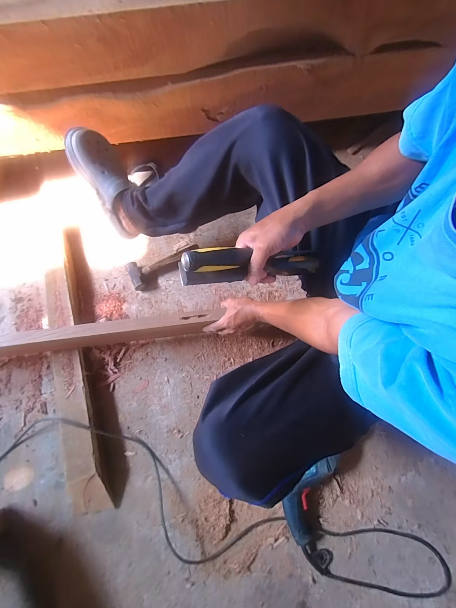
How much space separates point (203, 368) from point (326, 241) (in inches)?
18.53

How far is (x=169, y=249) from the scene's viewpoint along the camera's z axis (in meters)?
0.878

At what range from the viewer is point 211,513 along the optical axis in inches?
24.75

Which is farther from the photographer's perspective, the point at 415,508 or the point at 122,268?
the point at 122,268

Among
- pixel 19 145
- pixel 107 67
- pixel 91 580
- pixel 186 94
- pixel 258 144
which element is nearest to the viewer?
pixel 258 144

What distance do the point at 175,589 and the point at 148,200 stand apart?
87.5 cm

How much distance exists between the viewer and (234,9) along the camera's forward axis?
59.3 cm

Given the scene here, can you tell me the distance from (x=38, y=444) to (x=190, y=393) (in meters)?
0.407

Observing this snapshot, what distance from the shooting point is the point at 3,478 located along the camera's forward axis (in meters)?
0.671

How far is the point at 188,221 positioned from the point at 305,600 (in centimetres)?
88.4

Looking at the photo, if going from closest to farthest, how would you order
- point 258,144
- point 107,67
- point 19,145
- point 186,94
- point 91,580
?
point 258,144 → point 91,580 → point 107,67 → point 186,94 → point 19,145

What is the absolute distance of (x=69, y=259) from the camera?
2.777 ft

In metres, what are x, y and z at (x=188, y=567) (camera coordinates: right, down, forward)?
(-0.086, 0.585, 0.597)

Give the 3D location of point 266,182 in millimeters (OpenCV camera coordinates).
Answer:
(66, -206, 439)

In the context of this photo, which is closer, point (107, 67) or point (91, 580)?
point (91, 580)

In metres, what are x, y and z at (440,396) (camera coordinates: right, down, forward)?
(0.150, 0.065, 0.184)

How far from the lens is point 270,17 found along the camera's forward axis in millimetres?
607

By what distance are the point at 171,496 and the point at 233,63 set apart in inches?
43.97

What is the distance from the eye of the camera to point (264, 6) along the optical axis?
59.1 centimetres

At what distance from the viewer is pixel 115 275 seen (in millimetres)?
851

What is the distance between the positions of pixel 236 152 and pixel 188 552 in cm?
84.5

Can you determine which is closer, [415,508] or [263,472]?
[263,472]

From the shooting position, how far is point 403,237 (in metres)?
0.281
